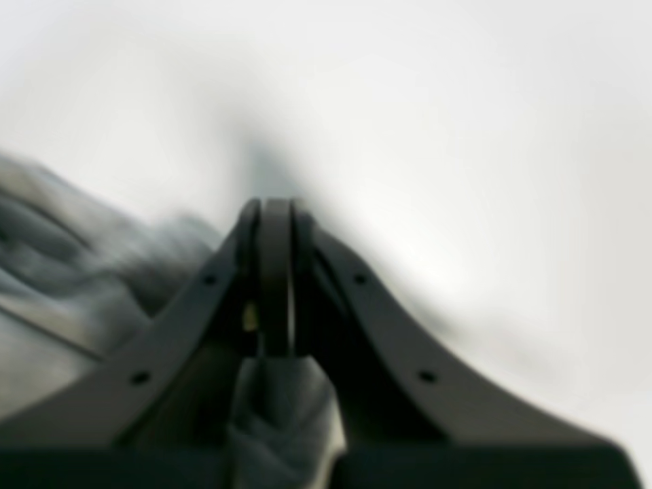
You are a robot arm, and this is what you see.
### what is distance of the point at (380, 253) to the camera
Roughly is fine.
About 6 inches.

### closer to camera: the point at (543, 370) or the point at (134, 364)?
The point at (134, 364).

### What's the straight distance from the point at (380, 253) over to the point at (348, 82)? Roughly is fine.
About 3 inches.

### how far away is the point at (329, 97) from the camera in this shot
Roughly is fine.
About 6 inches.

